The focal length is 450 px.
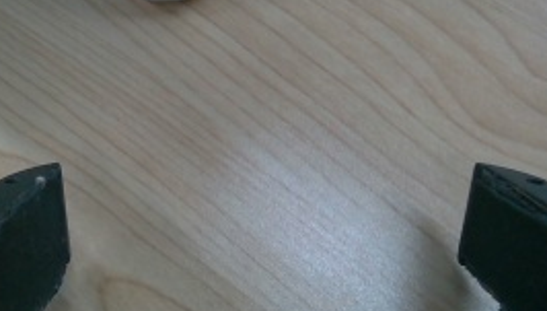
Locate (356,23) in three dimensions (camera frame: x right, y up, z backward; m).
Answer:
(0.025, 0.040, -0.140)

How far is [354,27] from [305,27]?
0.015m

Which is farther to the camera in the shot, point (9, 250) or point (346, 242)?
point (346, 242)

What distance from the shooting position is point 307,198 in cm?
11.4

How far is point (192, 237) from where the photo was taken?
0.352 feet

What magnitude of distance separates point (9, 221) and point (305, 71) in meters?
0.090

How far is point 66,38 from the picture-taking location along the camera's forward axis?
0.428 ft

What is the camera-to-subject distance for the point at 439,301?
106 millimetres

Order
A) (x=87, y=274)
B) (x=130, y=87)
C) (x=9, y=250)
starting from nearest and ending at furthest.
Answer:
1. (x=9, y=250)
2. (x=87, y=274)
3. (x=130, y=87)

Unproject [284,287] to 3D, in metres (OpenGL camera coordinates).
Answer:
(0.002, -0.030, -0.104)

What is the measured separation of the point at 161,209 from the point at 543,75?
11.4cm

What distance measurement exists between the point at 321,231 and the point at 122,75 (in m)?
0.071

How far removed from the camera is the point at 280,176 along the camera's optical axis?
11.6 centimetres

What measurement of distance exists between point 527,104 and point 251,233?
0.278ft

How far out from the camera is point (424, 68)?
134 millimetres

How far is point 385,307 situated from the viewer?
0.341 feet

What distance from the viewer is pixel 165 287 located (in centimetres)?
10.2

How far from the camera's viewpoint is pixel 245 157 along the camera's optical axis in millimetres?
118

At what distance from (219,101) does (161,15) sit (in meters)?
0.037

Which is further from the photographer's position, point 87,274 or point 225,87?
point 225,87

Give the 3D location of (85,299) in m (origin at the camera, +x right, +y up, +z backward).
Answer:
(-0.044, -0.033, -0.099)

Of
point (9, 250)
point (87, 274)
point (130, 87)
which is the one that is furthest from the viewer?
point (130, 87)

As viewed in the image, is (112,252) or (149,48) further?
(149,48)
